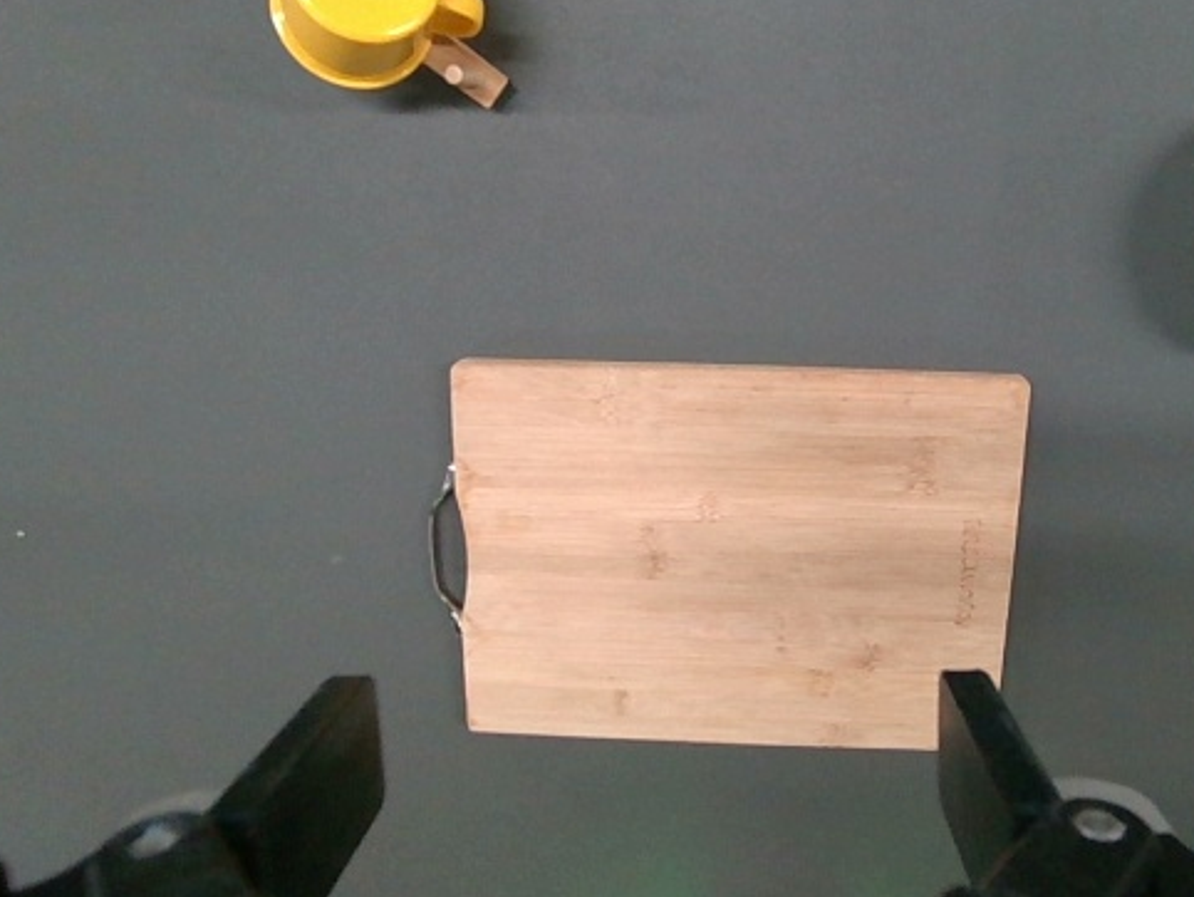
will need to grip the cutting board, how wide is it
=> Best guess: 0.32m.
